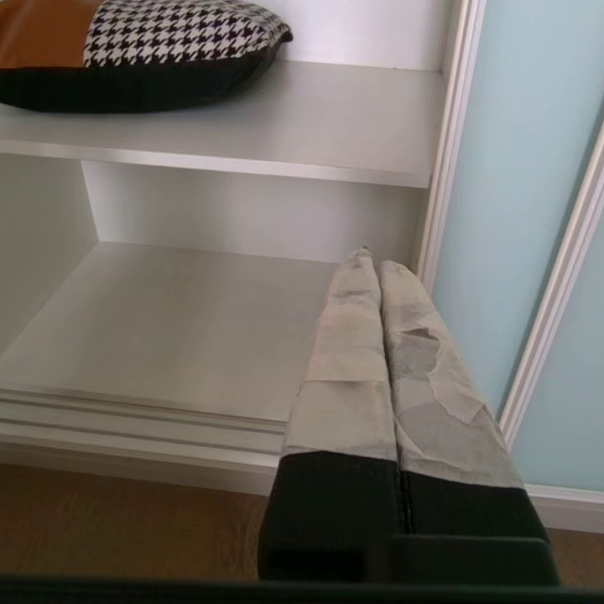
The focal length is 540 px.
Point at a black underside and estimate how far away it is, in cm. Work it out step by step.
Location: (159, 86)
Edges: (113, 66), (117, 112)
Apparent size = sqrt((117 - 113)^2 + (112 - 66)^2) = 46 px
True size ≈ 6.2 cm
Distance = focal length * true size / apparent size = 540 * 6.2 / 46 = 72.8 cm
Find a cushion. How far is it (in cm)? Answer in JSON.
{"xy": [48, 55], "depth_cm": 69.9}
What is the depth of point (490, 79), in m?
0.540
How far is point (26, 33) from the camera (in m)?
0.705
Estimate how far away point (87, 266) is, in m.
1.273
